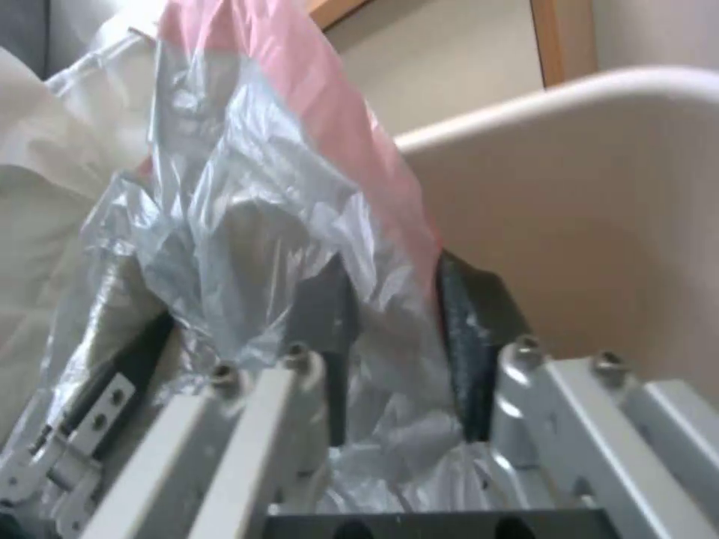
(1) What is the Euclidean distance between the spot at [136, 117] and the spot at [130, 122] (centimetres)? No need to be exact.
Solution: approx 1 cm
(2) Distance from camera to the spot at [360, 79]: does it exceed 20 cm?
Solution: Yep
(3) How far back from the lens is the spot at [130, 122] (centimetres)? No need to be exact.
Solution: The spot at [130, 122] sits about 46 cm away.
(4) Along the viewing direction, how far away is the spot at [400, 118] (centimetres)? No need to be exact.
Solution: Maybe 32 cm.
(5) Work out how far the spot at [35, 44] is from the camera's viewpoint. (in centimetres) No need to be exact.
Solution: Roughly 49 cm.
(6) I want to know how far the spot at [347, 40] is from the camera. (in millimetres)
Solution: Approximately 304 mm.
